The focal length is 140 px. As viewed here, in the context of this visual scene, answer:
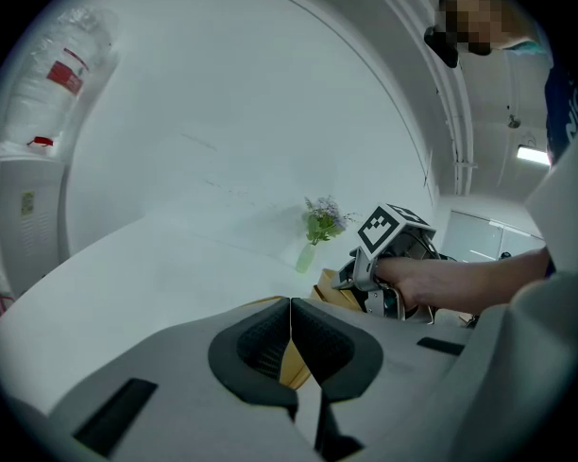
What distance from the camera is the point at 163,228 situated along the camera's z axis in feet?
1.303

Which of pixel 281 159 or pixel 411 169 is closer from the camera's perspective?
pixel 281 159

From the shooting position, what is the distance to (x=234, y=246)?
0.537 metres

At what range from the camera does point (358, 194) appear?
30.77 inches

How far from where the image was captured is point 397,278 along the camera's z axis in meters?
0.155

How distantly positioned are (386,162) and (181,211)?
1.241m

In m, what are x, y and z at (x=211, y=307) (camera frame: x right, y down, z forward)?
(-0.165, 0.163, 0.260)

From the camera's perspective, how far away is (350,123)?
63.1 cm

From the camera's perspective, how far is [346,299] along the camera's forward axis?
0.247m

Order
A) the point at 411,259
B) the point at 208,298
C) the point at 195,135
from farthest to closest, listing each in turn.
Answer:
the point at 195,135
the point at 208,298
the point at 411,259

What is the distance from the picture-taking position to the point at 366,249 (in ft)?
0.563

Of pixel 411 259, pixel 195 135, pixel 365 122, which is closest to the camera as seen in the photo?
pixel 411 259

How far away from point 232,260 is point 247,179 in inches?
11.42

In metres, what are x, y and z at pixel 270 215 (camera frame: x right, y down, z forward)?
(-0.075, -0.061, 0.573)

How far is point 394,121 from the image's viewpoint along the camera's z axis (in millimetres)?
819

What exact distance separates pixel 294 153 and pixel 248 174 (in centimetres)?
20.8

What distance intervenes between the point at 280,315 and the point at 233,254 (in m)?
0.432

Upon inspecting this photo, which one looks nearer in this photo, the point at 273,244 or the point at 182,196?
the point at 182,196

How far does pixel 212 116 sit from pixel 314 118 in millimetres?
420

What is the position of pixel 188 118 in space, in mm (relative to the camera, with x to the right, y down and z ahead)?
(-333, -373, 340)

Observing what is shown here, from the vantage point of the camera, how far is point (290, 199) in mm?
593

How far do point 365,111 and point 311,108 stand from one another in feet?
1.424

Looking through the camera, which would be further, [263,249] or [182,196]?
[263,249]
